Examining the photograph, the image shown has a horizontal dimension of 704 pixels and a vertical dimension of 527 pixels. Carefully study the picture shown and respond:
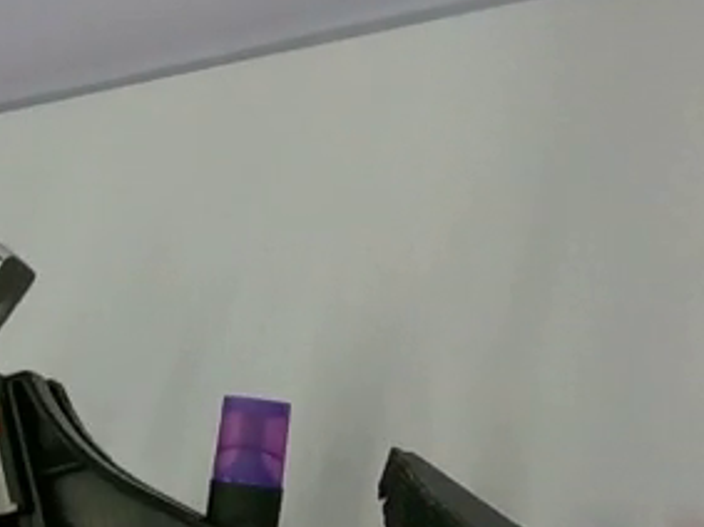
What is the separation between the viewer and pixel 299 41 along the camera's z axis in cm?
81.0

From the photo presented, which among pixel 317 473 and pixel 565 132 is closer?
pixel 317 473

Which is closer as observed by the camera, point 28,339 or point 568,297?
point 568,297

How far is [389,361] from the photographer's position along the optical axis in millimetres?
556

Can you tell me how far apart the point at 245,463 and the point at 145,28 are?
0.574 meters

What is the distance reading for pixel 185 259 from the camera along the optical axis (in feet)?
2.218

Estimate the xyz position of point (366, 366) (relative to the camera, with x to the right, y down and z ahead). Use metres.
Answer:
(0.007, 0.059, 0.558)

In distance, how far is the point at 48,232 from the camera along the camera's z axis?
2.496ft

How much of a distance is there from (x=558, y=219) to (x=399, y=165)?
122mm

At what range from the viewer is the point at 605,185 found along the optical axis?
0.580 m

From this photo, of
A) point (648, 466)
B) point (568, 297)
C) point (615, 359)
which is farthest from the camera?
point (568, 297)

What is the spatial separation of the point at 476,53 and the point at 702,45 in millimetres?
143

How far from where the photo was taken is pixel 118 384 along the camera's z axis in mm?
621

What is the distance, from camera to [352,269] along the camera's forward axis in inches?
24.10

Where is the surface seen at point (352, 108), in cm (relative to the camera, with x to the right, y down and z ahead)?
(-0.3, -10.9, 71.4)

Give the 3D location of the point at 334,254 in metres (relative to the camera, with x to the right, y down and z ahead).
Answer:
(-0.013, -0.005, 0.626)

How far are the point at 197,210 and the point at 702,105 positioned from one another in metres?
0.329

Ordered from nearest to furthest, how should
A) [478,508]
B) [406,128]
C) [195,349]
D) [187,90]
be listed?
1. [478,508]
2. [195,349]
3. [406,128]
4. [187,90]

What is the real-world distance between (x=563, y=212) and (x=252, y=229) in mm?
206

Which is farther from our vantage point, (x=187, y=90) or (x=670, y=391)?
(x=187, y=90)

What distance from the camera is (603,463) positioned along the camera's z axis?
0.473 meters

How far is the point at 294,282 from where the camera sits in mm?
622

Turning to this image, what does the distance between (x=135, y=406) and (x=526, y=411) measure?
245mm
